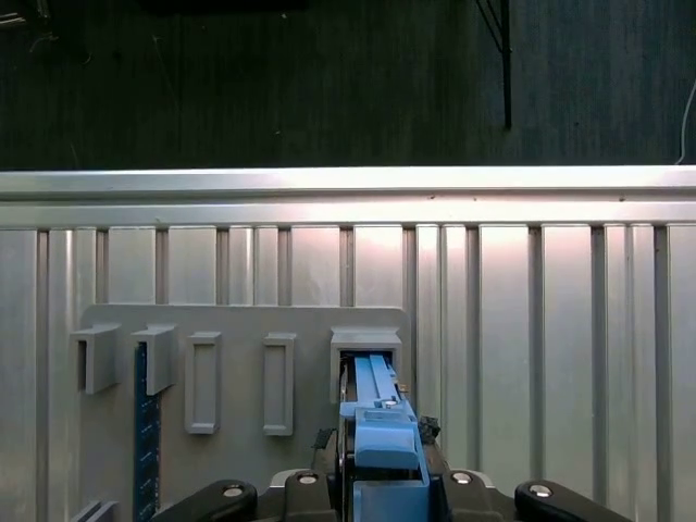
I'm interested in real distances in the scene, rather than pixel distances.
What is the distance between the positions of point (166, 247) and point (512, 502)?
0.244 metres

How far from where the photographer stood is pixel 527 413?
10.66 inches

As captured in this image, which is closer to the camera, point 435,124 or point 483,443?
point 483,443

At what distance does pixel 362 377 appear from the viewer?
0.184m

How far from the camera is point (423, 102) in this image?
1.098 metres

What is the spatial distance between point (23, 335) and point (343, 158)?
90.2cm

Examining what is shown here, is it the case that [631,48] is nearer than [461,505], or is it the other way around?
[461,505]

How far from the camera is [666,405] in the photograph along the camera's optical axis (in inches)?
10.60

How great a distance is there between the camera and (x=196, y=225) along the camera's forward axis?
276mm

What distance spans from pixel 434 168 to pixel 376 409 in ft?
0.595

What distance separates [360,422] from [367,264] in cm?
15.7

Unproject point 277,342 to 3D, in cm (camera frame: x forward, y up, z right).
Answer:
(25.6, -4.5, -4.2)

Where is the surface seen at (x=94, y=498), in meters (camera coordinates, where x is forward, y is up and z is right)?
(0.268, -0.147, -0.160)

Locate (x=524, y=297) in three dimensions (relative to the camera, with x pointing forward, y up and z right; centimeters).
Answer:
(27.2, -2.0, 11.2)

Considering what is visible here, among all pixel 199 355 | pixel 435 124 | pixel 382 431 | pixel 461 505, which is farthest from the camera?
pixel 435 124

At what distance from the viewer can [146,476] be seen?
250mm

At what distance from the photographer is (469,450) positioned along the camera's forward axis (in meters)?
0.271

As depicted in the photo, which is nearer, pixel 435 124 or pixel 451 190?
pixel 451 190

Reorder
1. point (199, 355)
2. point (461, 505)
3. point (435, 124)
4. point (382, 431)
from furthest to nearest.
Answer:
point (435, 124), point (199, 355), point (382, 431), point (461, 505)

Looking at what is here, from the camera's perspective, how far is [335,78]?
1.103 meters

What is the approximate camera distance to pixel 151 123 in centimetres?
111.1

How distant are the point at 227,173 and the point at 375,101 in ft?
2.995

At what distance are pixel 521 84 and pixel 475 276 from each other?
3.355 feet
